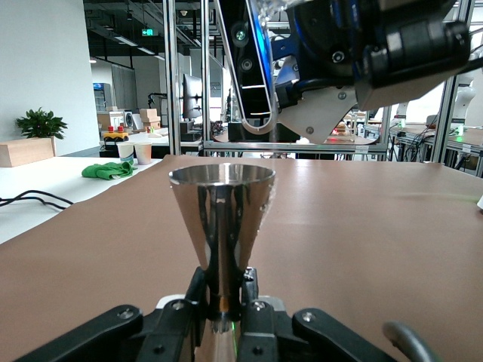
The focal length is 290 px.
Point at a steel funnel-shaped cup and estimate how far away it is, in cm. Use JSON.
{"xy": [223, 199], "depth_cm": 11.7}
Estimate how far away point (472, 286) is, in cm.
39.2
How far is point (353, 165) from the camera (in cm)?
119.3
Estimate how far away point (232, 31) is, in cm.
18.7
